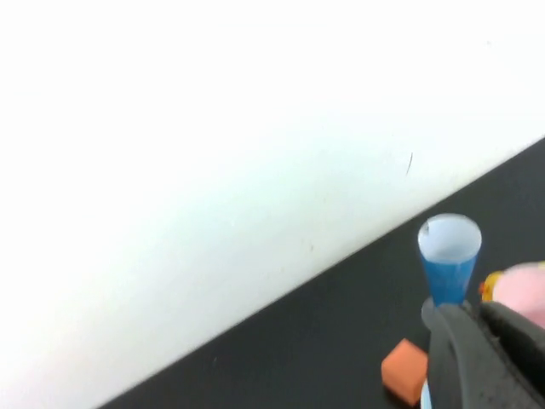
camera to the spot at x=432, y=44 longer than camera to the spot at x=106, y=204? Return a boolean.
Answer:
true
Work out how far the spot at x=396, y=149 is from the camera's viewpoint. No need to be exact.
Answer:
60 centimeters
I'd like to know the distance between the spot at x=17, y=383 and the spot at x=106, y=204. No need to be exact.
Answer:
21 centimeters
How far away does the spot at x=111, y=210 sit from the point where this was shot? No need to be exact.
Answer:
45 centimeters
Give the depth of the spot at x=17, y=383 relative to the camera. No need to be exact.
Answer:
50 centimeters
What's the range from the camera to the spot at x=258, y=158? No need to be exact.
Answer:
50 centimeters
